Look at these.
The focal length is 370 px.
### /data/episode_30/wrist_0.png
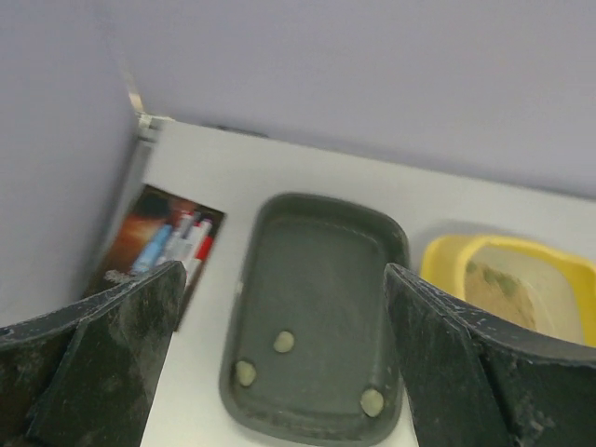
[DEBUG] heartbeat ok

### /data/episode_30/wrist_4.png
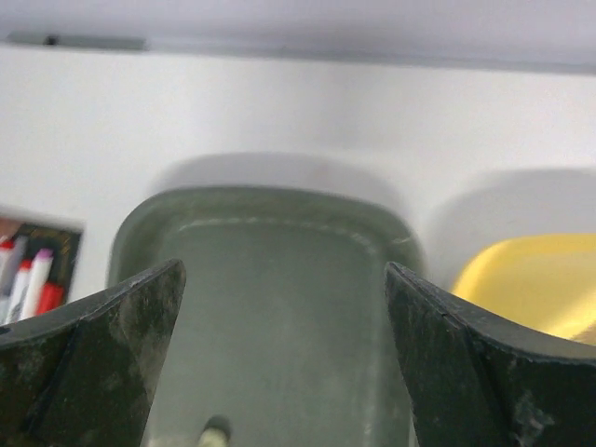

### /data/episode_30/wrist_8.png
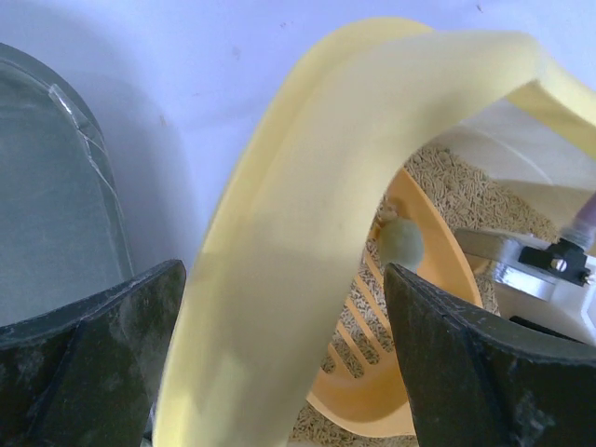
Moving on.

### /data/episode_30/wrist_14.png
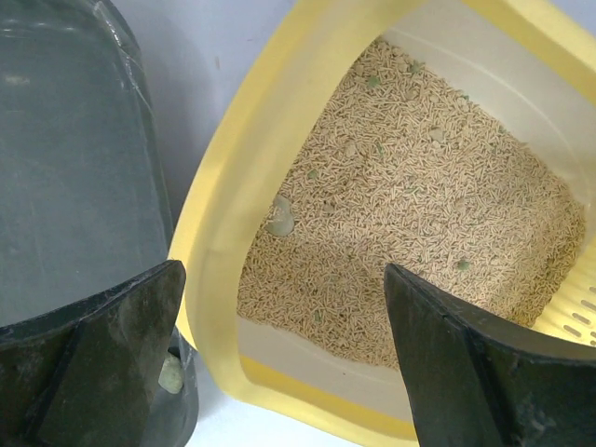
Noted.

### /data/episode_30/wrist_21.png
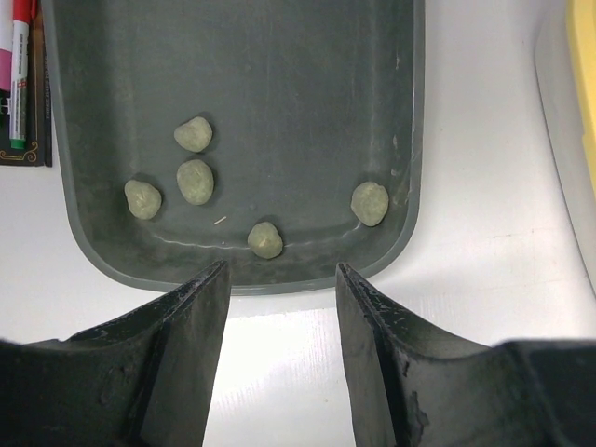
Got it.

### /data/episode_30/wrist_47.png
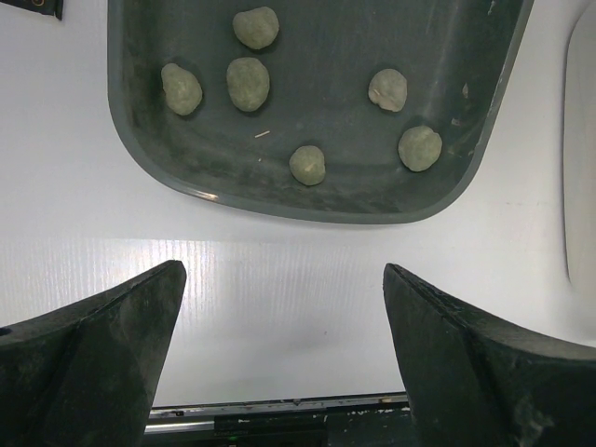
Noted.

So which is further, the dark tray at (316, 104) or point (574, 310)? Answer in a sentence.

When the dark tray at (316, 104) and point (574, 310) are compared by camera distance, the farther is point (574, 310).

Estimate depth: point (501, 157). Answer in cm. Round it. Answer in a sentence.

Looking through the camera, point (501, 157) is about 34 centimetres away.

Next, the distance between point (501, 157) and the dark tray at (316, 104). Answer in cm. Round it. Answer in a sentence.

The distance from point (501, 157) to the dark tray at (316, 104) is 18 centimetres.

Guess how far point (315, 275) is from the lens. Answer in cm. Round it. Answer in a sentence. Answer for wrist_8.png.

Point (315, 275) is at a depth of 11 centimetres.

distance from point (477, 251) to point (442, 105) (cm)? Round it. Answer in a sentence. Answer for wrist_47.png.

Taking depth into account, point (477, 251) and point (442, 105) are 15 centimetres apart.

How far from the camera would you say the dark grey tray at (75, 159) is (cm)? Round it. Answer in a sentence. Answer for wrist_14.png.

From where the picture was taken, the dark grey tray at (75, 159) is about 27 centimetres away.

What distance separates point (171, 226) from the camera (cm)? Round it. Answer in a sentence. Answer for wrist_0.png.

The distance from the camera to point (171, 226) is 59 centimetres.

